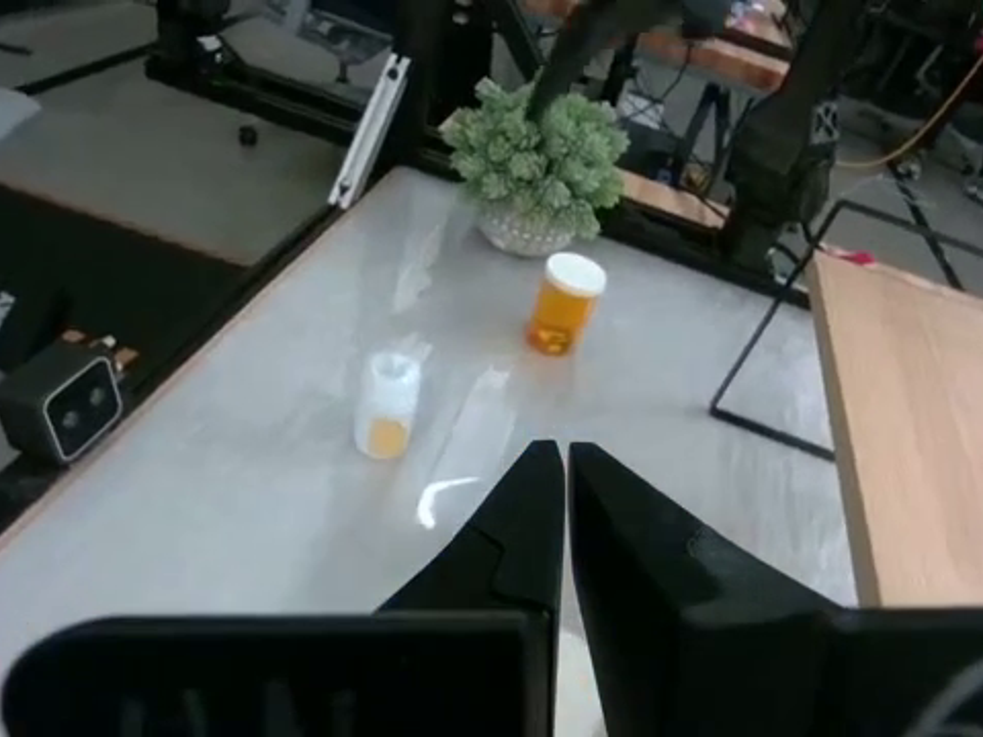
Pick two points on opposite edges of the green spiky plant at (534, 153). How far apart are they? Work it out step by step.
True size: about 14.9 cm
Edge pixels: (446, 129), (619, 177)
Apparent size = sqrt((619 - 446)^2 + (177 - 129)^2) = 180 px
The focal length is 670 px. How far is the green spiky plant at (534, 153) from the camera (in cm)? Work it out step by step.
Depth = focal length * true size / apparent size = 670 * 14.9 / 180 = 55.5 cm
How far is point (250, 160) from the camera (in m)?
2.434
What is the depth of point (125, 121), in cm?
243.9
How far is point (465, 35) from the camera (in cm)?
62.8
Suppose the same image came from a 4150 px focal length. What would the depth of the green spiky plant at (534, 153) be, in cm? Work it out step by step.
Depth = focal length * true size / apparent size = 4150 * 14.9 / 180 = 343.5 cm
